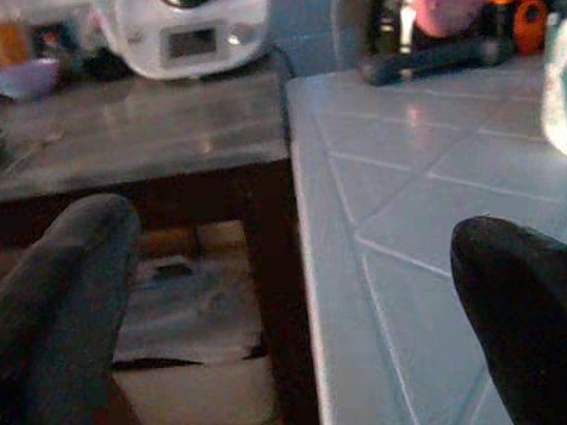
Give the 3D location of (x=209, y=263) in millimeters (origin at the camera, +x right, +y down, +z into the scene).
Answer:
(-172, 118, 1101)

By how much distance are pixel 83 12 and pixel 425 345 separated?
1082 millimetres

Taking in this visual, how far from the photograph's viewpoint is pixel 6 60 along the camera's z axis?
99.3 centimetres

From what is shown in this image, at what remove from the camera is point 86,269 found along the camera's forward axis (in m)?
0.072

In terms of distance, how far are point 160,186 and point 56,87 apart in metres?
0.671

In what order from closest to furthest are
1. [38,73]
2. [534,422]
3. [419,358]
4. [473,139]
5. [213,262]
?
[534,422]
[419,358]
[473,139]
[38,73]
[213,262]

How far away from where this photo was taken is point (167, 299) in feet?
3.333

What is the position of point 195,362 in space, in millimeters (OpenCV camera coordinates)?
(-171, 292, 936)

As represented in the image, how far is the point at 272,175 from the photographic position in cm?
50.5

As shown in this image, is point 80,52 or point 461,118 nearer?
point 461,118

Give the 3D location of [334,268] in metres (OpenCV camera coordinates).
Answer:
(0.028, 0.031, 0.270)

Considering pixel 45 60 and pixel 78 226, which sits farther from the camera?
pixel 45 60

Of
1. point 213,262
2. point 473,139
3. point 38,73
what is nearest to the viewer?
point 473,139

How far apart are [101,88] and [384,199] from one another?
0.759 metres

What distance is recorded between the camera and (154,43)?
83.1cm

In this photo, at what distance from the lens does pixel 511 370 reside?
8.2 cm

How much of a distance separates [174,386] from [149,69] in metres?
0.622

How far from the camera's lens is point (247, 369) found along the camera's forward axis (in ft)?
3.113

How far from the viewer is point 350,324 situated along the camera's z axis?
227 millimetres

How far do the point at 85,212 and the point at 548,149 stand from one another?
0.378m

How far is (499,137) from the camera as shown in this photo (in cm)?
40.9

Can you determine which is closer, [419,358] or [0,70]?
[419,358]

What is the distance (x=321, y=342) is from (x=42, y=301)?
171 mm
